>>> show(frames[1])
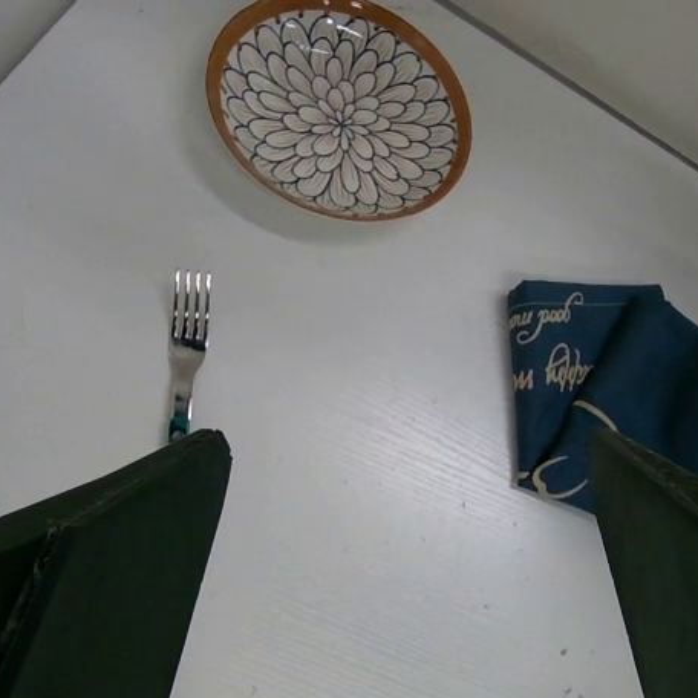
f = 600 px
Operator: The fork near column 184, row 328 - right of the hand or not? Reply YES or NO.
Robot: NO
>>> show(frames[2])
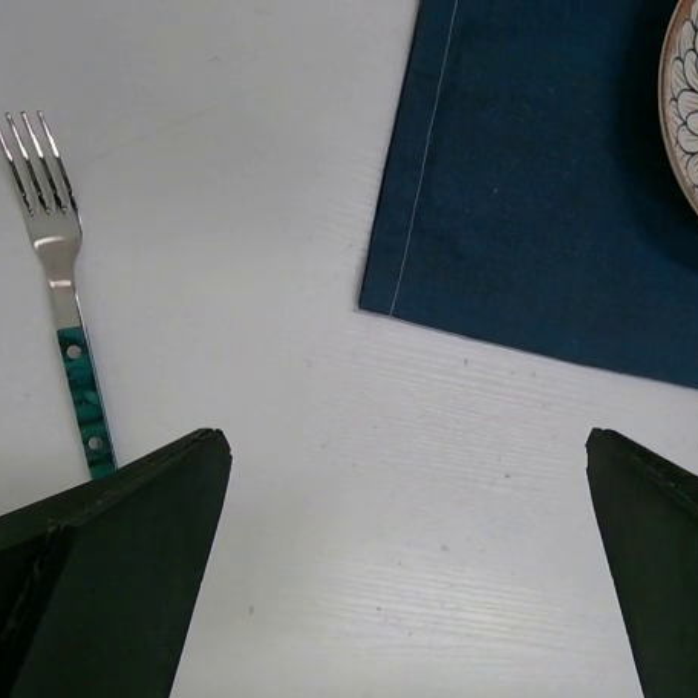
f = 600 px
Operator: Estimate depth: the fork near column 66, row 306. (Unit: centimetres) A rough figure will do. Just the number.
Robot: 29
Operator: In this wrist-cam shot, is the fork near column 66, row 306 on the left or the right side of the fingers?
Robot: left
